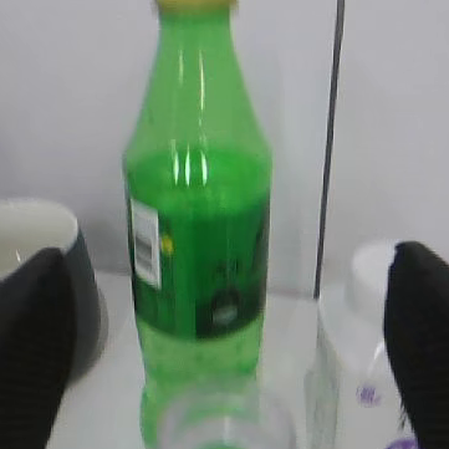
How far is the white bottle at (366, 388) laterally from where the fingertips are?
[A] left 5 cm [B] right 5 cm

B

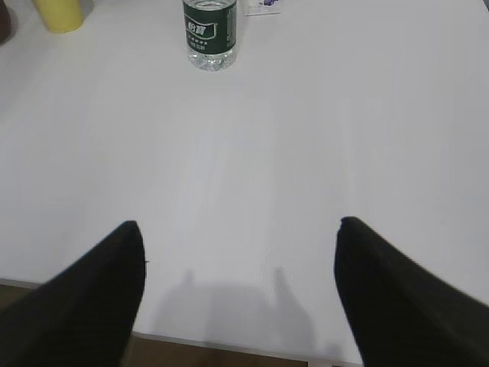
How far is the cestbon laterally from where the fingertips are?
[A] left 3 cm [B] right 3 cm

A

